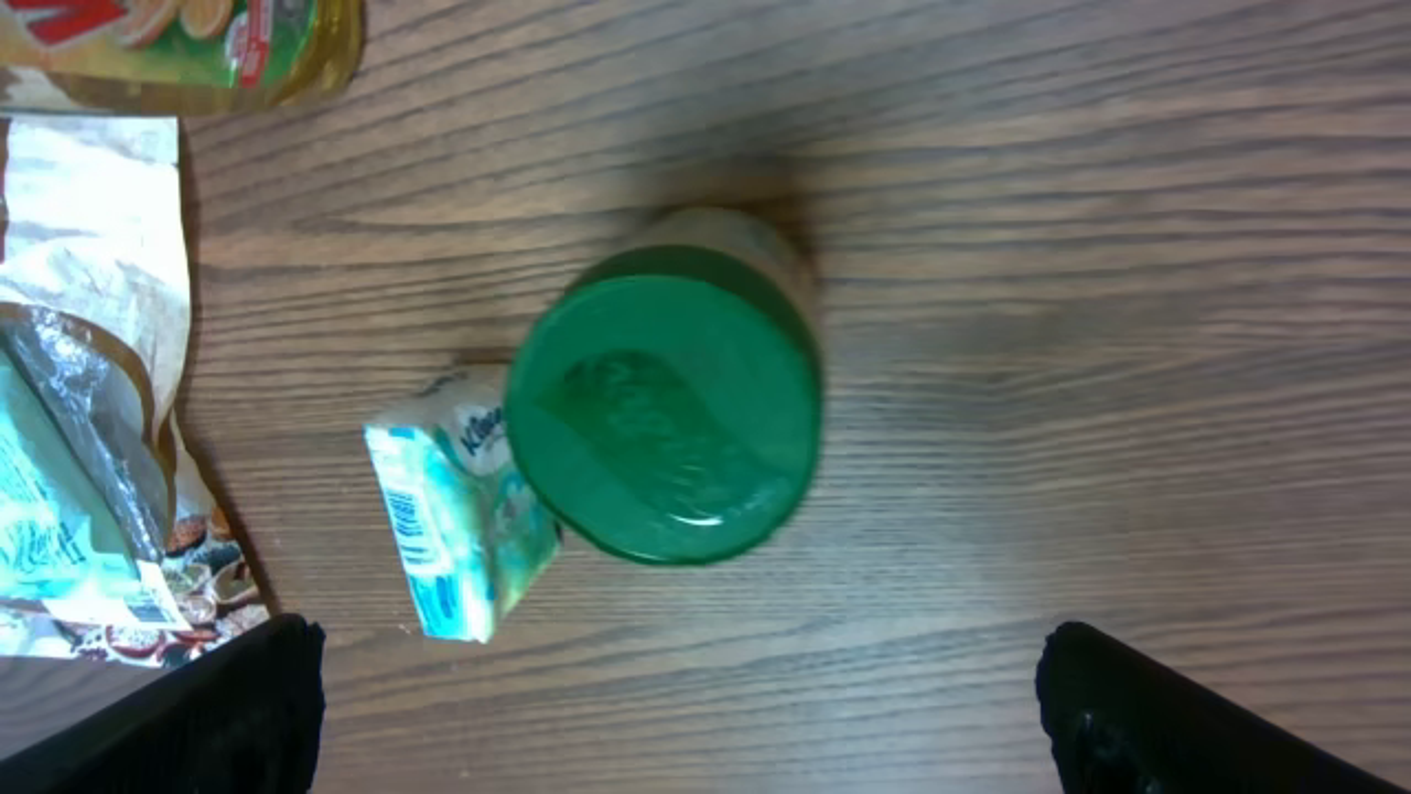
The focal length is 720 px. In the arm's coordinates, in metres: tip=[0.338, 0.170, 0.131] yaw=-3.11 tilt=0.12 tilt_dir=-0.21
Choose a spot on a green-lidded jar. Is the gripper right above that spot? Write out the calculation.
Green-lidded jar: at (664, 400)
Going straight down, the gripper lands at: (731, 460)
Gap right in the image: about -0.014 m
Gap up in the image: about 0.012 m
Image right, in the arm's axes = (cos(yaw), sin(yaw)) = (cos(-3.11), sin(-3.11)) = (-1.000, -0.032)
Image up, in the arm's axes = (-sin(yaw), cos(yaw)) = (0.032, -1.000)
Move = gap right * image right + gap up * image up = -0.014 * (-1.000, -0.032) + 0.012 * (0.032, -1.000) = (0.014, -0.012) m
Target = tip + move = (0.338, 0.170) + (0.014, -0.012) = (0.352, 0.158) m
Length of the move = sqrt(0.014^2 + (-0.012)^2) = 0.018 m
Lined up (within 0.02 m)? 0.018 < 0.02, so yes
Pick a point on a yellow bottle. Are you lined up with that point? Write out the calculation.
Yellow bottle: at (100, 56)
Going straight down, the gripper lands at: (731, 460)
Gap right in the image: about -0.130 m
Gap up in the image: about 0.076 m
Image right, in the arm's axes = (cos(yaw), sin(yaw)) = (cos(-3.11), sin(-3.11)) = (-1.000, -0.032)
Image up, in the arm's axes = (-sin(yaw), cos(yaw)) = (0.032, -1.000)
Move = gap right * image right + gap up * image up = -0.130 * (-1.000, -0.032) + 0.076 * (0.032, -1.000) = (0.132, -0.072) m
Target = tip + move = (0.338, 0.170) + (0.132, -0.072) = (0.470, 0.098) m
Length of the move = sqrt(0.132^2 + (-0.072)^2) = 0.150 m
Lined up (within 0.02 m)? 0.150 >= 0.02, so no
